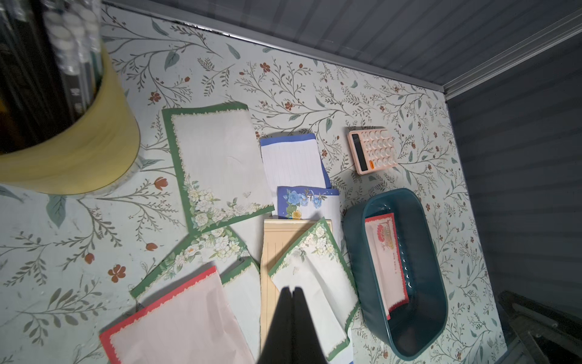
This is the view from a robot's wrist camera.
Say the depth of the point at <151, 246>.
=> around 25 cm
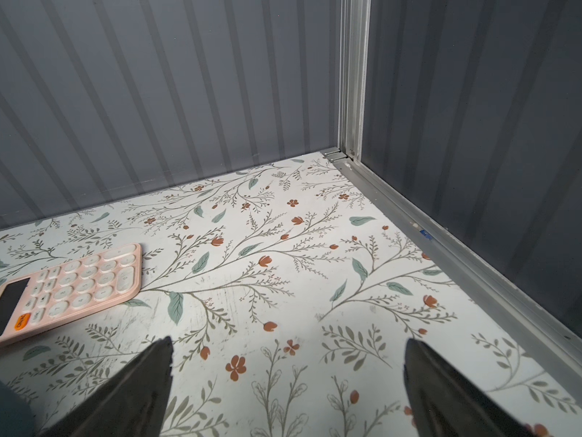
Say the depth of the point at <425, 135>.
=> around 35 cm
